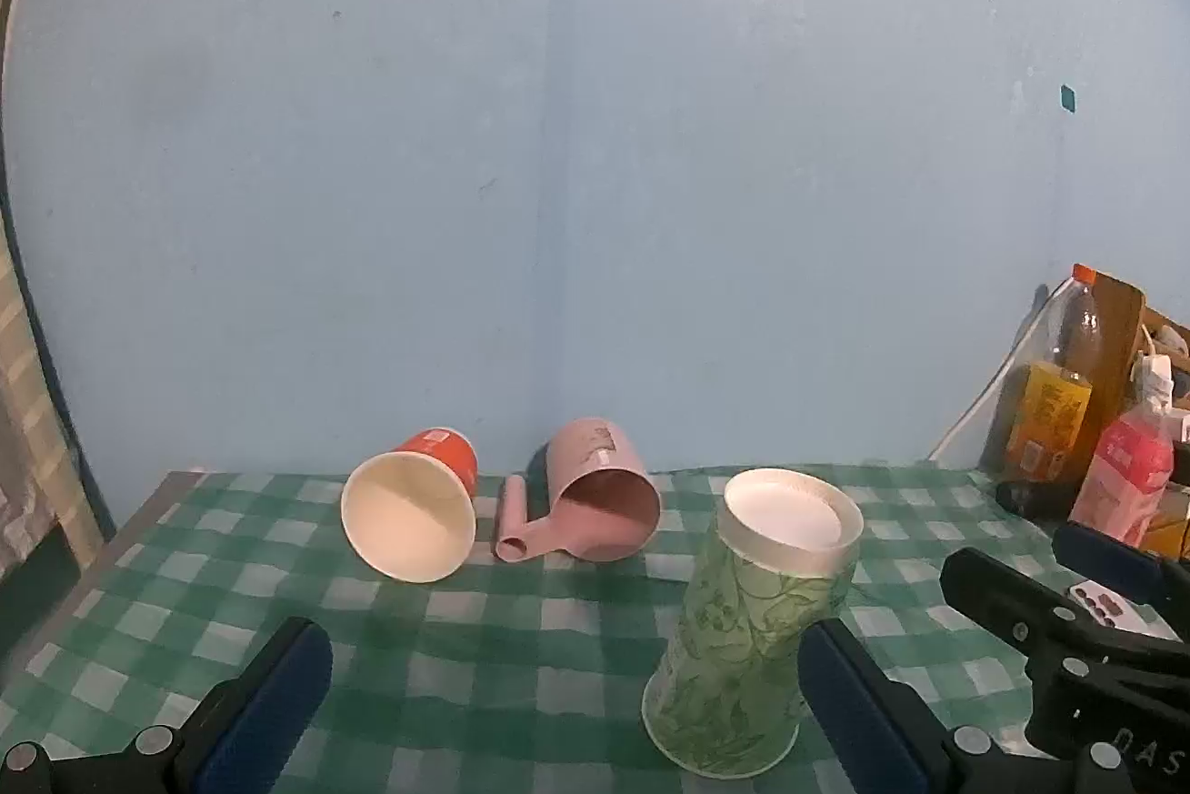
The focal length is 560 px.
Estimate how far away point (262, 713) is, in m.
0.076
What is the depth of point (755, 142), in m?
0.375
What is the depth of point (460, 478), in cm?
36.0
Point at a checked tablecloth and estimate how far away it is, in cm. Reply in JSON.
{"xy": [475, 718], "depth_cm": 26.0}
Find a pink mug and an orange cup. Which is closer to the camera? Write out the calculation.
Pink mug: at (598, 501), depth: about 42.4 cm
Orange cup: at (412, 501), depth: about 37.2 cm
Comparison: 37.2 < 42.4
Closer: orange cup
